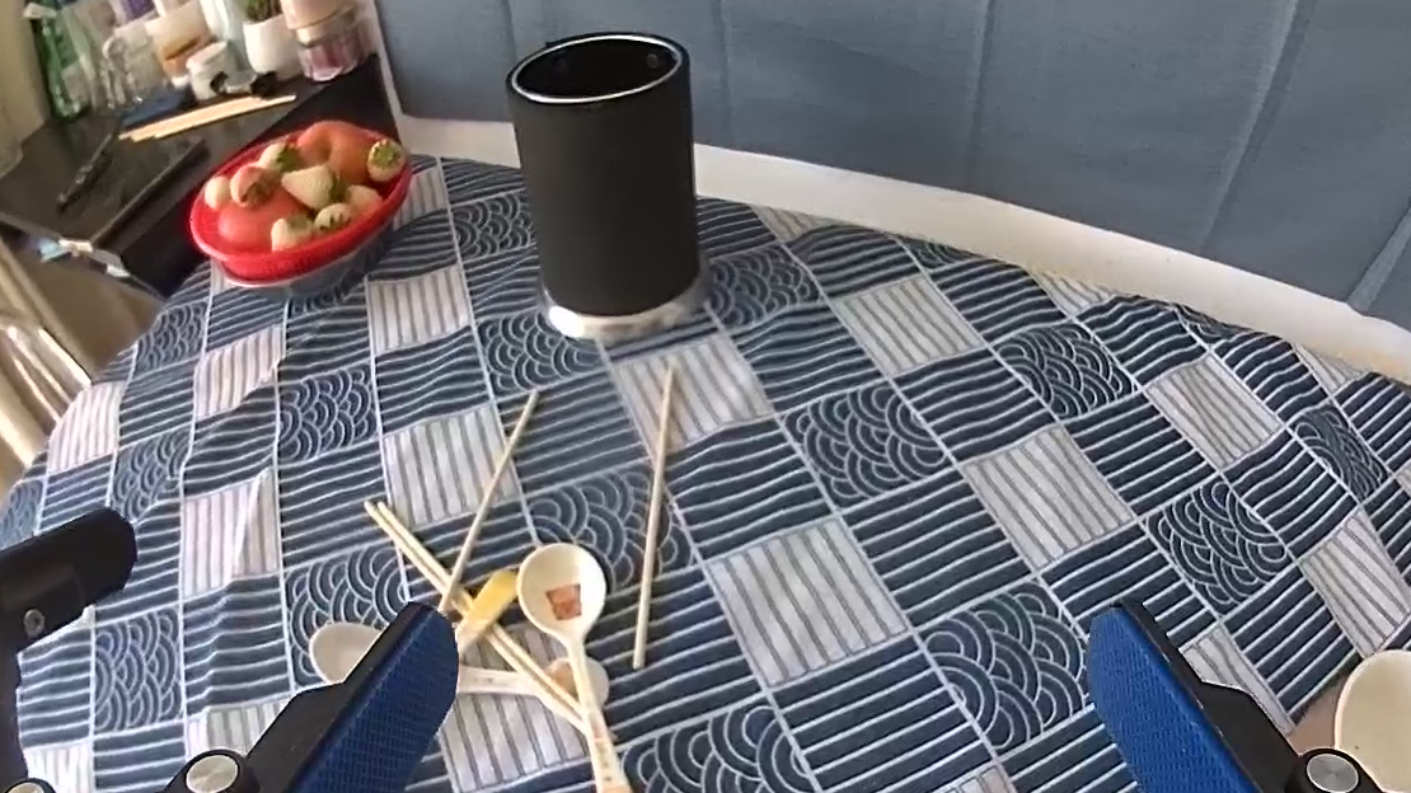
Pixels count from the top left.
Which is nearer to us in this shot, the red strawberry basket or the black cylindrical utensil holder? the black cylindrical utensil holder
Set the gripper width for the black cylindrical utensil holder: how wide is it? 9.6 cm
